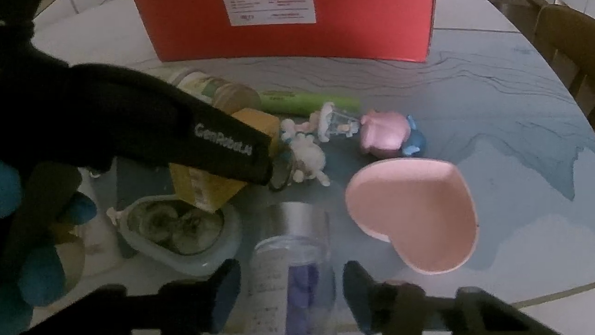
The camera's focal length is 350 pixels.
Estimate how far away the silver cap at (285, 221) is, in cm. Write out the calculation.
True size ≈ 3.0 cm
Edges: (262, 219), (328, 225)
Size in pixels = √((328 − 262)² + (225 − 219)²) = 66 px
Distance from the camera = focal length × true size ÷ size in pixels = 350 × 3.0 ÷ 66 = 15.9 cm
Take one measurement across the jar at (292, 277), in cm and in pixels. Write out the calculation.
True size ≈ 3.6 cm
Edges: (248, 277), (334, 277)
Size in pixels = 334 − 248 = 86 px
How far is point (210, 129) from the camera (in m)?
0.105
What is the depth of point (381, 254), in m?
0.172
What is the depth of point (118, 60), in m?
0.363
